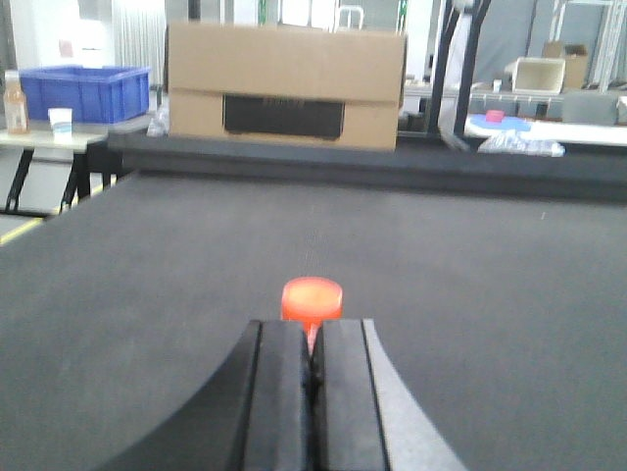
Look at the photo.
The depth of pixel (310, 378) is 90 mm.
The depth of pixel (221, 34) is 918 mm.
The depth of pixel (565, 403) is 376 mm.
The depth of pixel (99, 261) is 597 mm.
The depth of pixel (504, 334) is 469 mm.
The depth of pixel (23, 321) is 465 mm.
